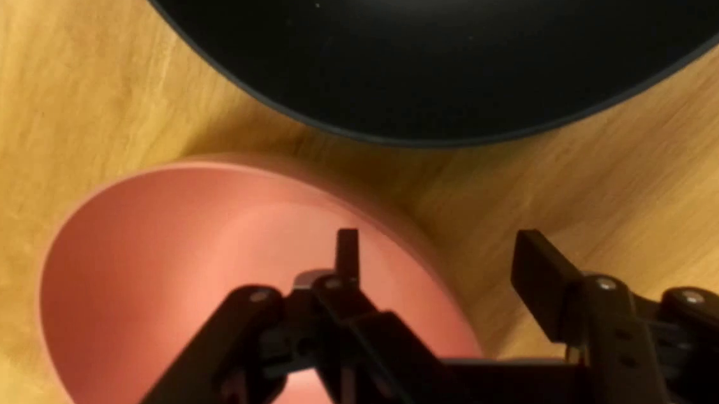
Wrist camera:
quick check: pixel column 14, row 277 or pixel column 717, row 283 closer to cam? Return JSON.

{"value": "pixel column 717, row 283"}

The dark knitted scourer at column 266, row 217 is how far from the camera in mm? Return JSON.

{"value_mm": null}

Where in the image can you see a black bowl? Return JSON.

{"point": [440, 70]}

Guess how far pixel column 90, row 222 is from the lens. I need it in mm. Return JSON.

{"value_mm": 164}

Where in the image do you see a red bowl, and how far from the camera (in mm)? Return JSON.

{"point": [152, 248], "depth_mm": 201}

